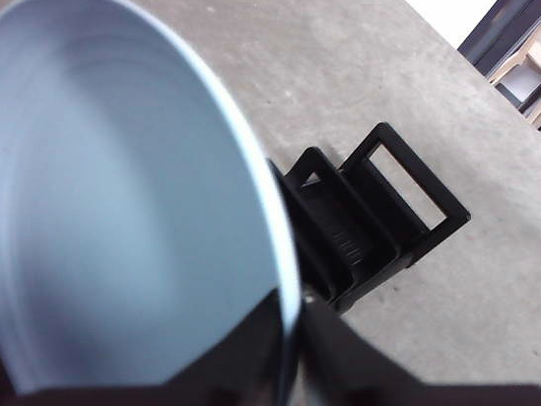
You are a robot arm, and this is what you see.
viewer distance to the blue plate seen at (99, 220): 18.7cm.
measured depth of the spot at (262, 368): 8.8cm.
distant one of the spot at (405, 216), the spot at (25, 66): The spot at (405, 216).
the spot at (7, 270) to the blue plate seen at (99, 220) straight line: 6.4cm.
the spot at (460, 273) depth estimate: 46.2cm.
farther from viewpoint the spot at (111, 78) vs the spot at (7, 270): The spot at (7, 270).
